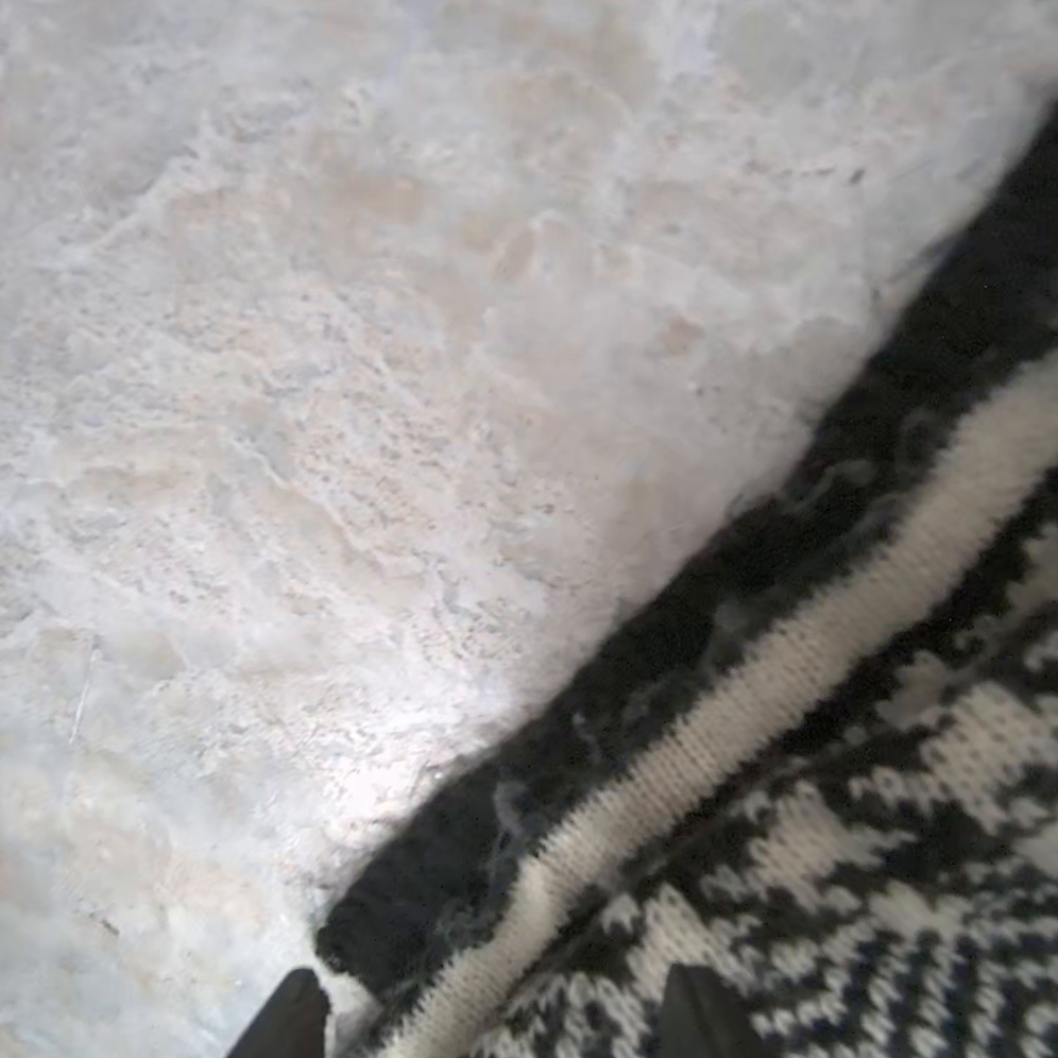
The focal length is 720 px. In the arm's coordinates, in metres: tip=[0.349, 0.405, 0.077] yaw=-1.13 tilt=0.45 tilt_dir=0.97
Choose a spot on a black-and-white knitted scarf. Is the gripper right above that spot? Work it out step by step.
Black-and-white knitted scarf: at (1052, 753)
Where the gripper would land: (557, 846)
Error right in the image ≈ 0.073 m
Error up in the image ≈ 0.025 m
Image right, in the arm's axes = (cos(yaw), sin(yaw)) = (cos(-1.13), sin(-1.13)) = (0.427, -0.904)
Image up, in the arm's axes = (-sin(yaw), cos(yaw)) = (0.904, 0.427)
Move = error right × image right + error up × image up = 0.073 × (0.427, -0.904) + 0.025 × (0.904, 0.427) = (0.054, -0.055) m
Goal = tip + move = (0.349, 0.405) + (0.054, -0.055) = (0.403, 0.350) m
Distance to move = √(0.054² + (-0.055)²) = 0.077 m
Lined up (within 0.02 m)? 0.077 ≥ 0.02, so no
